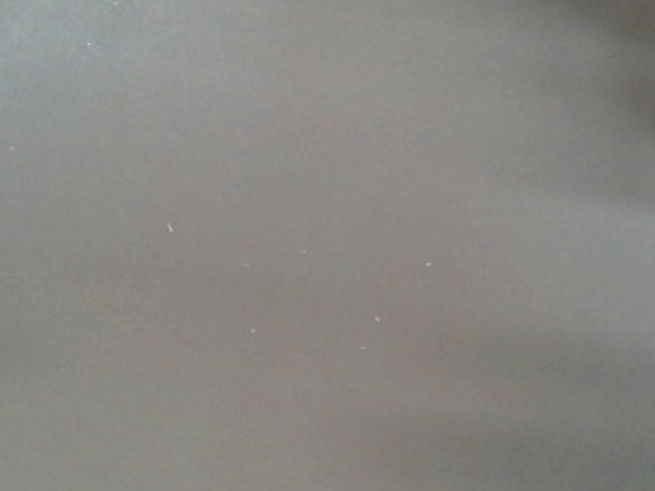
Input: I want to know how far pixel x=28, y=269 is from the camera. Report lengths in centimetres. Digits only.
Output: 56.0
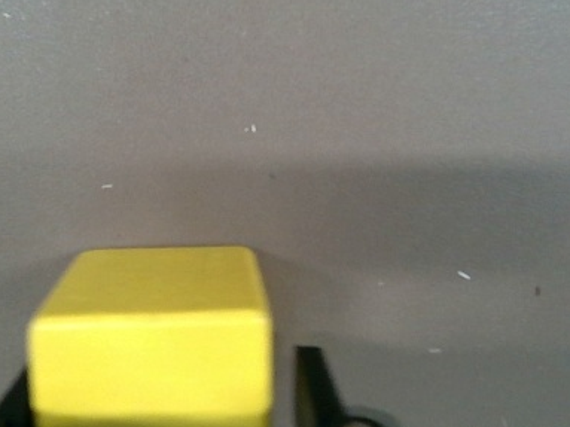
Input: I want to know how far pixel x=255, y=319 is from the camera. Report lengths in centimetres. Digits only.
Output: 11.9
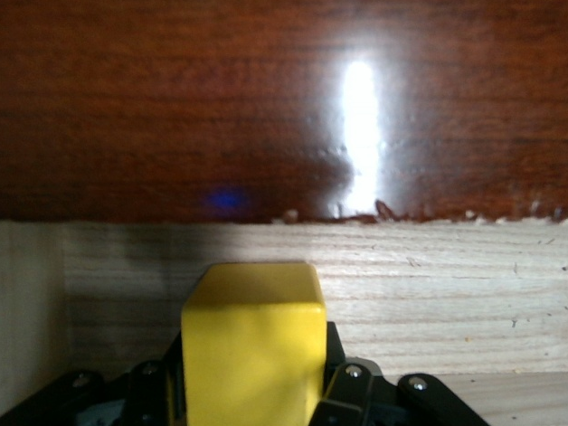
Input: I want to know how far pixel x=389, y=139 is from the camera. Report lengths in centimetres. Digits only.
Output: 8.3
